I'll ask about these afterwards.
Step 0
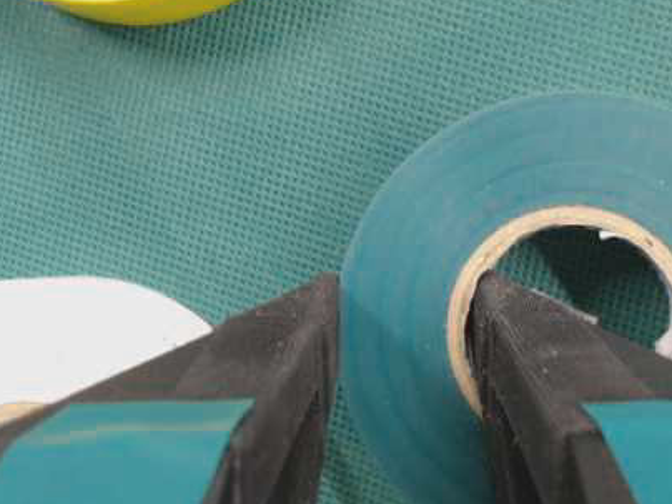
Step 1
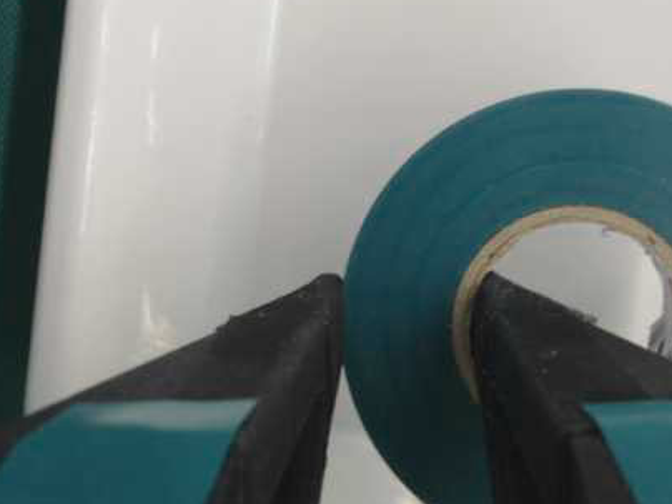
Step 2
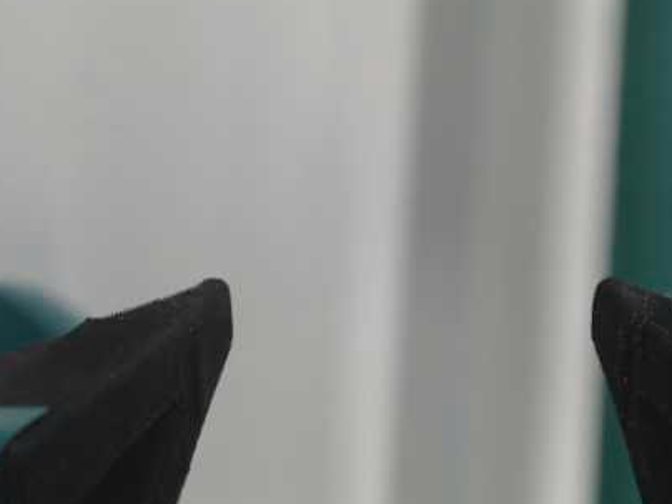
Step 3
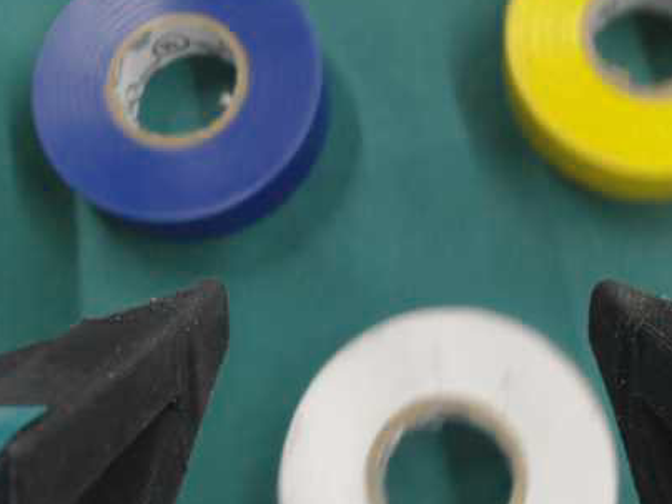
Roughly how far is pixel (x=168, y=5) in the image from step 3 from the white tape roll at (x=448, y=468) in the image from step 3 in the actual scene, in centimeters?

about 13.8 cm

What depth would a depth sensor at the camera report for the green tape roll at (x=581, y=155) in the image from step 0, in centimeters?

about 14.9 cm

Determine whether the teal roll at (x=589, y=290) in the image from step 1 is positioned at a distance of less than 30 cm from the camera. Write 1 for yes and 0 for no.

1

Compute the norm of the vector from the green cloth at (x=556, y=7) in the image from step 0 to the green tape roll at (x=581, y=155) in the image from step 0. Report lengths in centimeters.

about 3.3 cm

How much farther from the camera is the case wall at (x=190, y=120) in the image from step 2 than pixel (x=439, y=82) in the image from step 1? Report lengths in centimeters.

3.5 cm

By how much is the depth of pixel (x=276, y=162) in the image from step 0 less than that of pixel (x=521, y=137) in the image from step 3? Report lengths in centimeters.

9.7 cm

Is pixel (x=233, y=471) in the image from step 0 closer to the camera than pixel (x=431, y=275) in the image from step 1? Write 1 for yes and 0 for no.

1

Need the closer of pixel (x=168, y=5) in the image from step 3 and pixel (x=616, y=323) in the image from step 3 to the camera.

pixel (x=616, y=323) in the image from step 3

